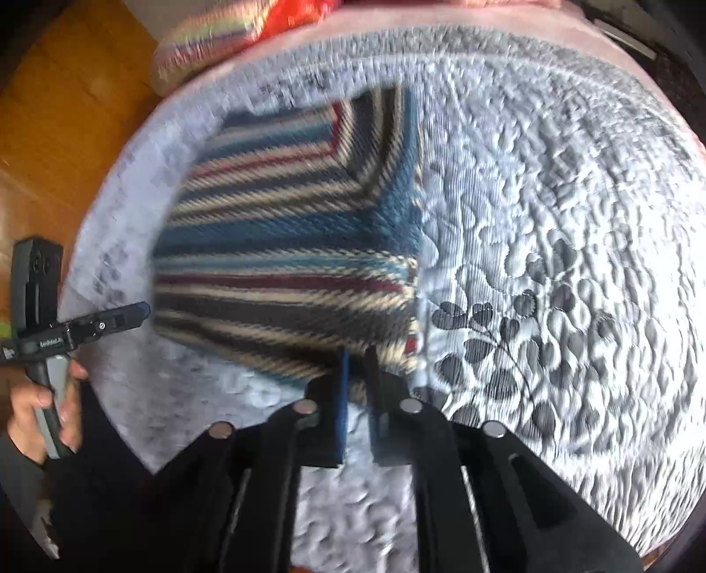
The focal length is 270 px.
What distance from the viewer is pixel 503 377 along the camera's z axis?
169 millimetres

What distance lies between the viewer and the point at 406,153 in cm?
16.0

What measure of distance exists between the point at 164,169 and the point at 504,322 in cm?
60.5

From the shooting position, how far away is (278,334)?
0.484 ft

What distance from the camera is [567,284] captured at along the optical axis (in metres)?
0.170

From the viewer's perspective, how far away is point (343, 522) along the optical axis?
162mm

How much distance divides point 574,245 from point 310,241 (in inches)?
8.50

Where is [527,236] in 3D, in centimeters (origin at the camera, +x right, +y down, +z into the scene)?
(14.4, -4.6, 19.2)

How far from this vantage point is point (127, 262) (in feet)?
1.159

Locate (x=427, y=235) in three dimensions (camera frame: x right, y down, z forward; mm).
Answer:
(59, -45, 213)

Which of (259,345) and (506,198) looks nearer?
(259,345)

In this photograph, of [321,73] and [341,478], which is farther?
[321,73]

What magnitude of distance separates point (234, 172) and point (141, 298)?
0.870 ft

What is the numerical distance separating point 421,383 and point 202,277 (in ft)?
0.579

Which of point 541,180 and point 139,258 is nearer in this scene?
point 541,180

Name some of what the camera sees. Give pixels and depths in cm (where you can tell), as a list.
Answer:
- striped knit garment [287,247]: 15.9 cm
- striped cushion [208,49]

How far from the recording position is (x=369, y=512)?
0.528ft

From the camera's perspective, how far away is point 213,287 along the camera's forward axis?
17.1 centimetres
